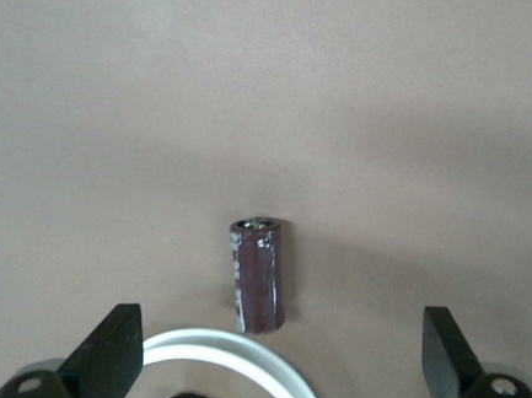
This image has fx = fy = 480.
The capacitor: how wide?
Answer:
Something like 3 centimeters.
Next: overall length of the capacitor.
Answer:
It measures roughly 7 centimeters.
